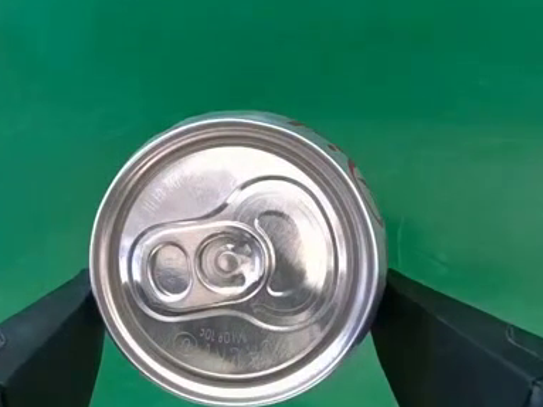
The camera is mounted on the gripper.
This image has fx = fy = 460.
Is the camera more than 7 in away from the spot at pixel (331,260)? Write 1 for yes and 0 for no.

0

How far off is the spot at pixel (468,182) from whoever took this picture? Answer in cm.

Estimated at 21.9 cm.

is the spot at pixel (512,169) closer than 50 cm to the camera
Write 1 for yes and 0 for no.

1

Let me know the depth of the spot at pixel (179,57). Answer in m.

Estimated at 0.232 m.

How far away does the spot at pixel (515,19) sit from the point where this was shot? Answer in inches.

Maybe 8.6 in.

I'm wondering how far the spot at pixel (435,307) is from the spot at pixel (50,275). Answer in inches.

8.4 in or so.

